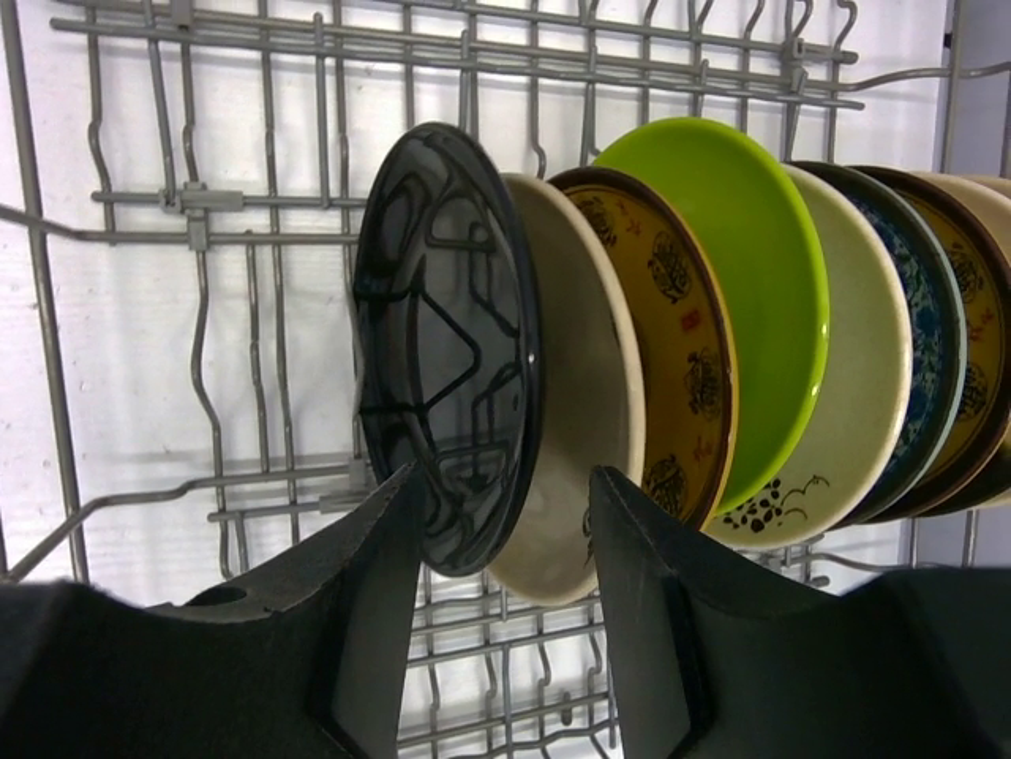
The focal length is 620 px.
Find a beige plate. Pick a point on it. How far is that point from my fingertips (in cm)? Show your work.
Where the fingertips would meet: at (505, 481), depth ≈ 14.9 cm
Beige plate: at (585, 364), depth ≈ 18.9 cm
Forward = object depth - fingertip depth = 18.9 - 14.9 = 4.0 cm
Right of the fingertips ≈ 2.4 cm
Down from the fingertips ≈ -2.9 cm
Straight-line distance = √(forward² + right² + down²) = √(4.0² + 2.4² + (-2.9)²) = 5.5 cm
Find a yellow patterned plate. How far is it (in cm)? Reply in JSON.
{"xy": [672, 348], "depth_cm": 20.4}
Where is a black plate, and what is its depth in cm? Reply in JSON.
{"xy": [443, 340], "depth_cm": 20.8}
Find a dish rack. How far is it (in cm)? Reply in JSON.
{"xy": [158, 198], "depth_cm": 24.0}
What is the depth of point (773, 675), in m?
0.051
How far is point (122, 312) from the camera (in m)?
0.245
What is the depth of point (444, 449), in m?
0.213
